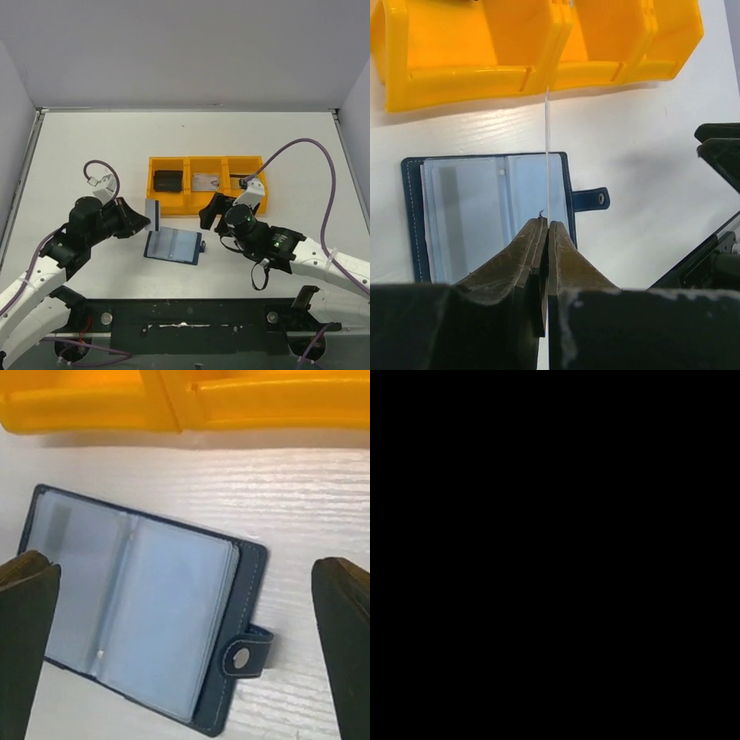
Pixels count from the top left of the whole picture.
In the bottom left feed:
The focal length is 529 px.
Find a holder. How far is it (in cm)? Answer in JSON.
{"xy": [148, 599], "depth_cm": 28.9}
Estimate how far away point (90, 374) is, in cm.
33.0
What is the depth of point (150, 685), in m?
0.281
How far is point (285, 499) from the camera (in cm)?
27.1
